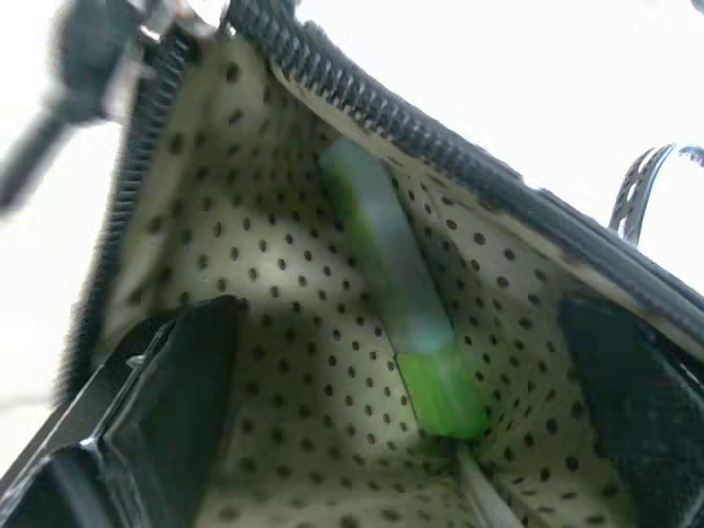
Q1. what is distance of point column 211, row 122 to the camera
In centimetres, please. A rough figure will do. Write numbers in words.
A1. Seven centimetres.

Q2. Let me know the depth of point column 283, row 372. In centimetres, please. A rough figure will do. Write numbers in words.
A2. Ten centimetres.

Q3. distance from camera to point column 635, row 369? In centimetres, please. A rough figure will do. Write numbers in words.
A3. Seven centimetres.

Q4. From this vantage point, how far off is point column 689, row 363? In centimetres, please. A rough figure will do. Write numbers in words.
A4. Seven centimetres.

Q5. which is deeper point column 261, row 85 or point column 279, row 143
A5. Point column 279, row 143.

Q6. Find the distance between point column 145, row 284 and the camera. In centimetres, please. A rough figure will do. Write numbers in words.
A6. Eight centimetres.

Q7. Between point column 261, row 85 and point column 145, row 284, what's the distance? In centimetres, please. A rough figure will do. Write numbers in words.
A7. Four centimetres.

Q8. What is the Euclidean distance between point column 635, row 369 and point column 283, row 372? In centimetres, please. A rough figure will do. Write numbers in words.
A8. Seven centimetres.

